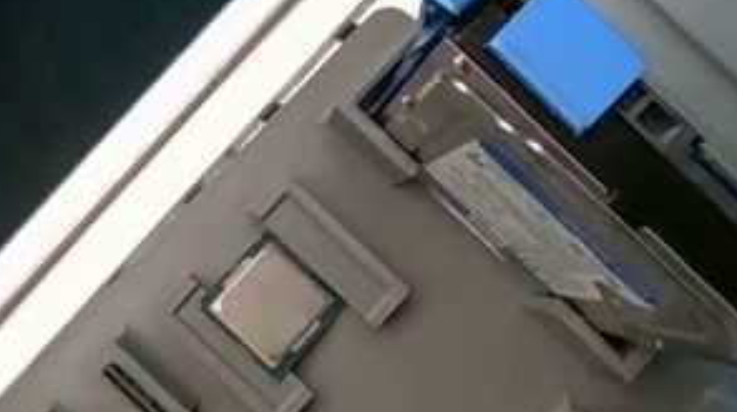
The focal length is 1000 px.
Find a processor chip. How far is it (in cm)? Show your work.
Pixel: (270, 302)
Edges: (232, 267), (311, 340)
Size in pixels = sqrt((311 - 232)**2 + (340 - 267)**2) = 108 px
Physical size ~ 3.7 cm
Distance from the camera = focal length * physical size / size in pixels = 1000 * 3.7 / 108 = 34.3 cm
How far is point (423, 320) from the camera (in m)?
0.34
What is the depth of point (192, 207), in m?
0.35
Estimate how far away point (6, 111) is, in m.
1.18
